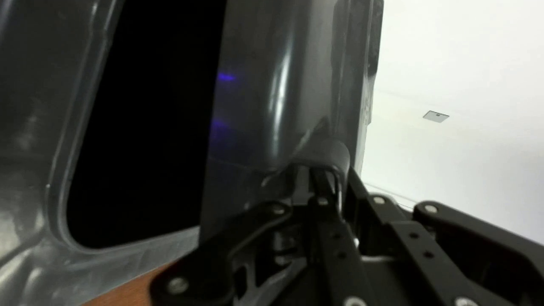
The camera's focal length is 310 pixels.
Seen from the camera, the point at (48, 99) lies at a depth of 14.0 cm.
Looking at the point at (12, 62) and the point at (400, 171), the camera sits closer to the point at (12, 62).
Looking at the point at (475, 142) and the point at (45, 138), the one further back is the point at (475, 142).
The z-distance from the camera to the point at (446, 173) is 210.3 cm.
